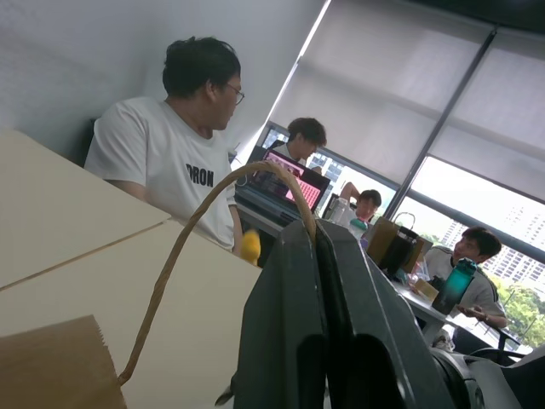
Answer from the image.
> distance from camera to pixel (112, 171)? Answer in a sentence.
I'd estimate 90.3cm.
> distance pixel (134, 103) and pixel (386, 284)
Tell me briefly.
Roughly 105.3cm in a straight line.
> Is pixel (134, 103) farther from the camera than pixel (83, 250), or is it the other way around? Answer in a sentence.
Pixel (134, 103) is further.
